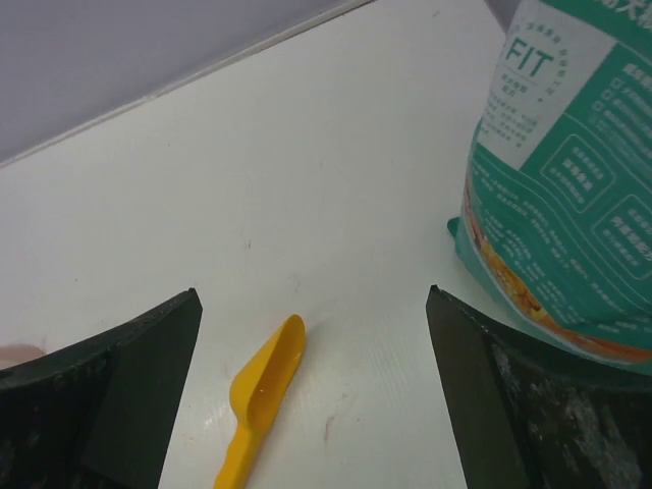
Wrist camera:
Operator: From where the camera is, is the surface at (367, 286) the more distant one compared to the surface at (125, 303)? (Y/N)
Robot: N
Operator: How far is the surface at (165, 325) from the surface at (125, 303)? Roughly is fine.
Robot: 45 cm
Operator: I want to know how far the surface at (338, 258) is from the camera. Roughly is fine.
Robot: 46 cm
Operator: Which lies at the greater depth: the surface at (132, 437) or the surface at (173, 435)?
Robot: the surface at (173, 435)
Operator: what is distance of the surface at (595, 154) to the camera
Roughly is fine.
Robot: 17 cm
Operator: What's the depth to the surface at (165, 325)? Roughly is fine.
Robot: 12 cm
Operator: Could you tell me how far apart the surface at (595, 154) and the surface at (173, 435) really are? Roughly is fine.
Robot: 47 cm
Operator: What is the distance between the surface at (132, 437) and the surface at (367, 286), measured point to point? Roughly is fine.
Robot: 35 cm
